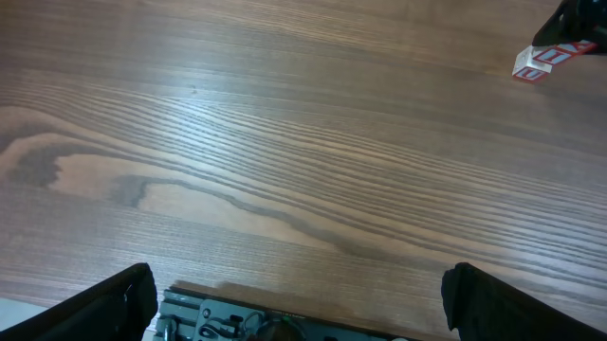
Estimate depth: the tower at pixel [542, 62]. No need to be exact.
Roughly 374 millimetres
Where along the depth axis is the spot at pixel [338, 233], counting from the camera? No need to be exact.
Roughly 389 millimetres
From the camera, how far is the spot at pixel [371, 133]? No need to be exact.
Roughly 399 millimetres
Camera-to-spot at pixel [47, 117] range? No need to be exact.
Roughly 418 millimetres
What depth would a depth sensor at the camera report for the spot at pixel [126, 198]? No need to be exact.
Roughly 403 millimetres
